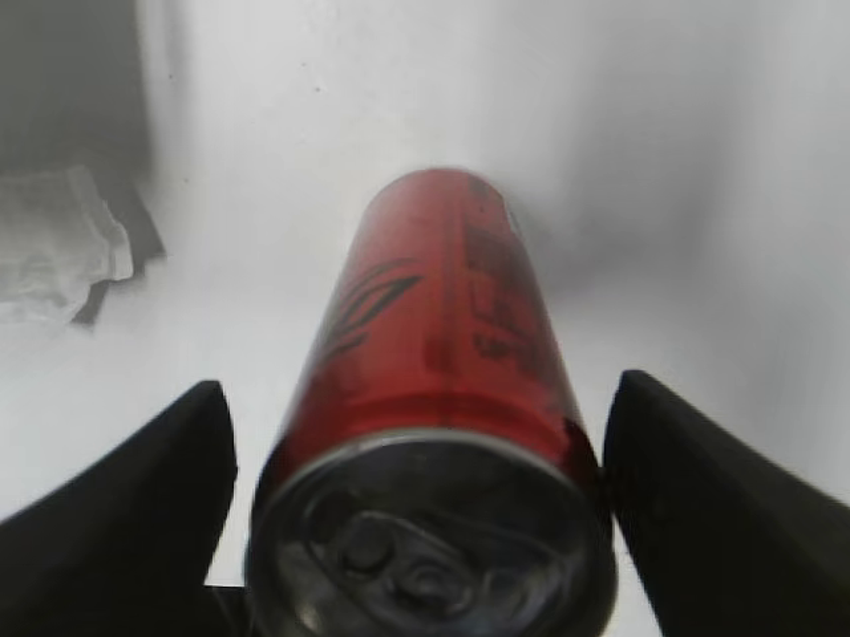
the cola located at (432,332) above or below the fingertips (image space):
above
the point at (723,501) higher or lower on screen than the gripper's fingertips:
lower
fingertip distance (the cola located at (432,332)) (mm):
24
